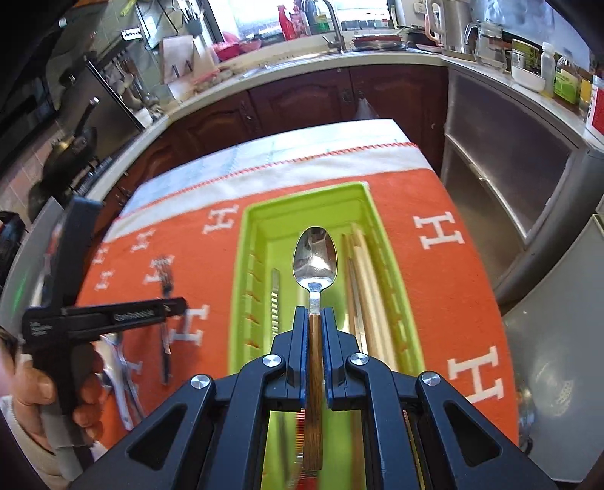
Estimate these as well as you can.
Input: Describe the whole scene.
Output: A black gripper holds a spoon with a metal bowl and a brown handle over a green tray of utensils. The tray is on a table with a red-orange and white cloth, and more cutlery lies to its left next to a hand holding a second black device. Behind the table are a curved counter with dark wooden cabinets, a sink tap and assorted bottles.
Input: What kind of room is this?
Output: A kitchen.
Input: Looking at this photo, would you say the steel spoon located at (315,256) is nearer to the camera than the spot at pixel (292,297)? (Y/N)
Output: Y.
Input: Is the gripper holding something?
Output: Yes, a spoon.
